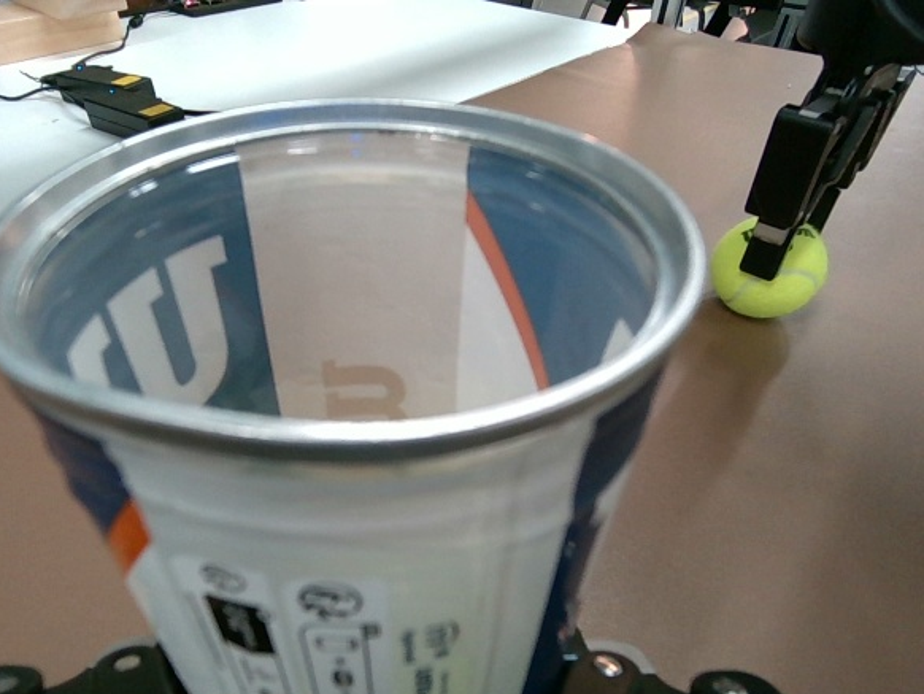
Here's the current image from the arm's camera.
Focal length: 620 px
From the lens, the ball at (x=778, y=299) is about 39.7 cm away.
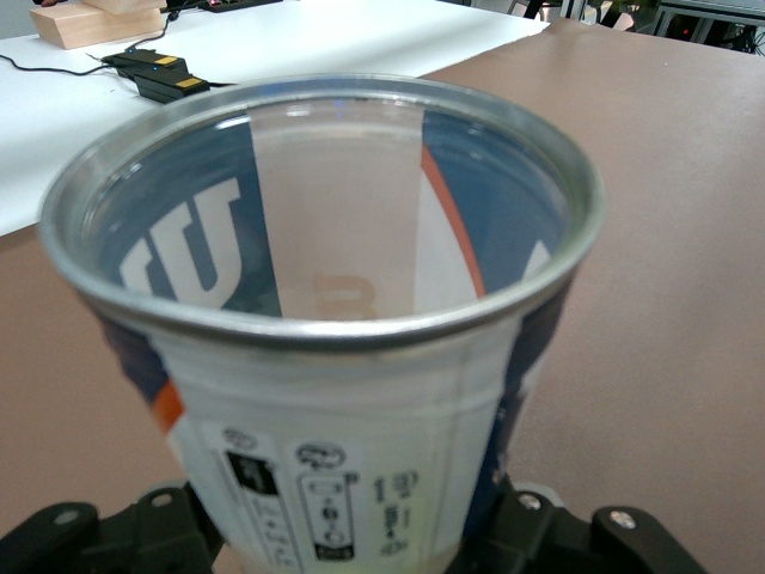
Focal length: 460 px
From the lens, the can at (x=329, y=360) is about 6.5 cm away.
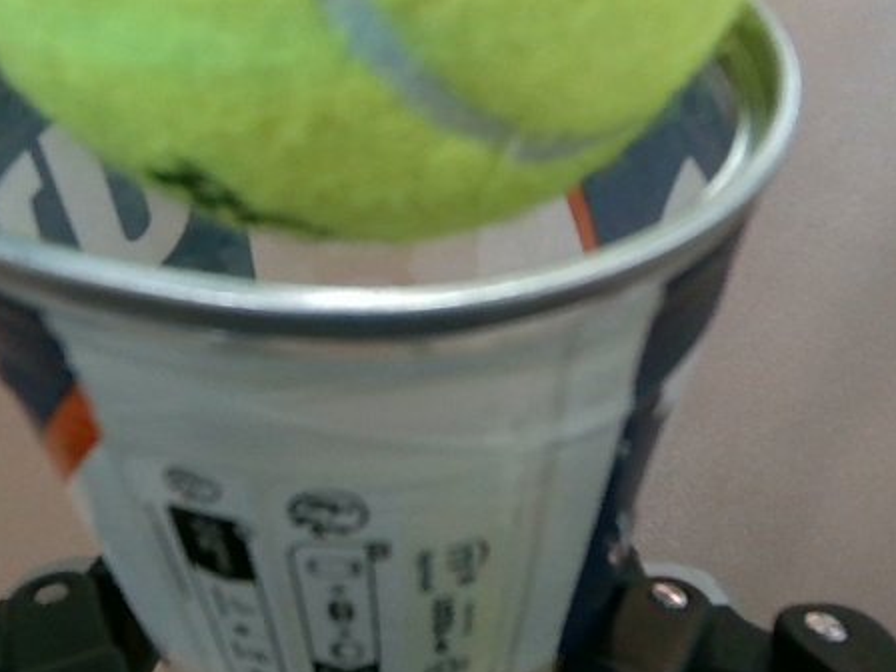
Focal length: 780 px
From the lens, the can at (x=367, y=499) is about 6.7 cm away.
